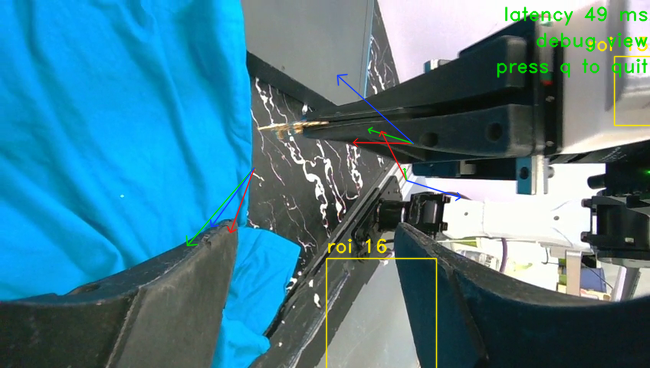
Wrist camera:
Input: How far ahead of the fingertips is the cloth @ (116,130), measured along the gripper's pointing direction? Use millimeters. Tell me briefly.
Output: Roughly 143 millimetres ahead of the tips.
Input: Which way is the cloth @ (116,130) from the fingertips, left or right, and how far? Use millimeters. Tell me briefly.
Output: Should be 178 millimetres left.
